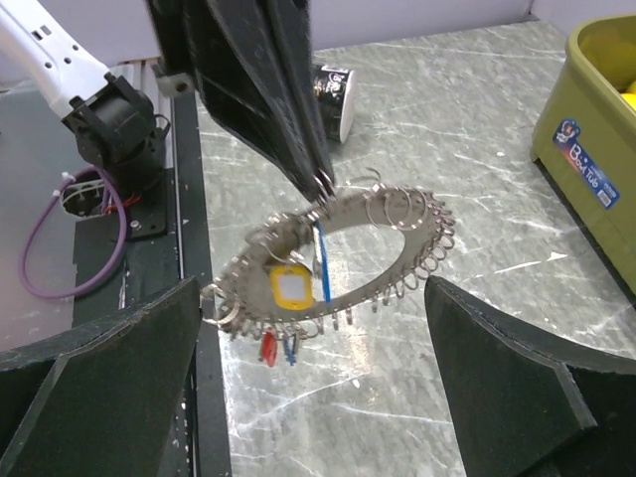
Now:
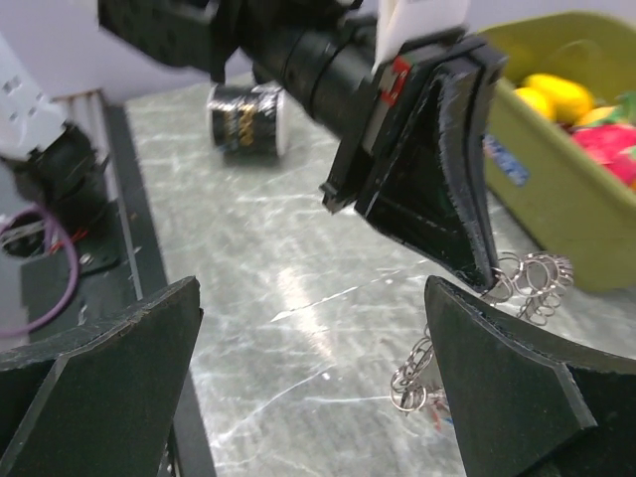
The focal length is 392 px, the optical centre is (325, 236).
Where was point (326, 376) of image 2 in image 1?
[356, 383]
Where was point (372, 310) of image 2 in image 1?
[415, 321]
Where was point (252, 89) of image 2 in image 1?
[322, 67]
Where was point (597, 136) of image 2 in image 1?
out of view
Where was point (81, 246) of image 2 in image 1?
[133, 212]
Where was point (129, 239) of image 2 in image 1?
[178, 210]
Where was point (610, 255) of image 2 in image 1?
out of view
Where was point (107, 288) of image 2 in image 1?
[152, 256]
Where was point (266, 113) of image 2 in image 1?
[333, 95]
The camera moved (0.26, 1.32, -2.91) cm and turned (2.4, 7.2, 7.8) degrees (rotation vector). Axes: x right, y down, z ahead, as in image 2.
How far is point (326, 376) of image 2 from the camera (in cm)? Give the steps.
Match in image 1: (356, 383)
Lens distortion: small
Without the rotation = (356, 383) rotated by (-2.4, -7.2, -7.8) degrees = (328, 399)
Shift in y = 399 - 376 = 23 px
Pixels from centre = 399 - 236 = 163 px
Depth = (focal length × move down - pixels from centre × move ahead) / shift = (392 × 1.32 - 163 × (-2.91)) / 23 = (517.44 - (-474.33)) / 23 = 991.77 / 23 = 43.1 cm
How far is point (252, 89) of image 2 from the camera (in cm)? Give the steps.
Match in image 1: (322, 67)
Lens distortion: small
Without the rotation = (322, 67) rotated by (-2.4, -7.2, -7.8) degrees = (251, 89)
Shift in x = 251 - 252 = -1 px, too small to triangulate
Depth by eye ≈ 56.3 cm
